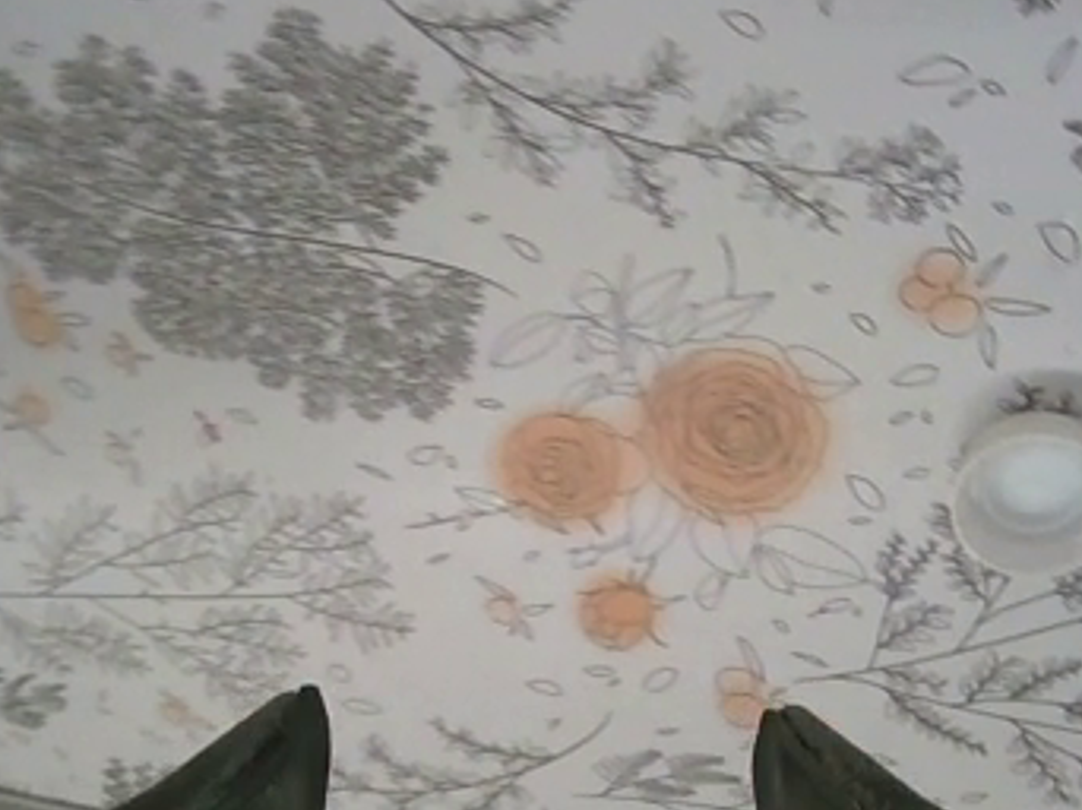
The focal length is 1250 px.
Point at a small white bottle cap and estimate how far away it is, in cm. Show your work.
Pixel: (1036, 488)
Edge pixels: (996, 424), (1068, 569)
Size in the image = sqrt((1068 - 996)**2 + (569 - 424)**2) = 162 px
Actual size ~ 3.3 cm
Distance = focal length * actual size / size in the image = 1250 * 3.3 / 162 = 25.5 cm
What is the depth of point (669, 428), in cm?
27.3
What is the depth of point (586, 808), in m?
0.333
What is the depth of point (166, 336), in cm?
30.3
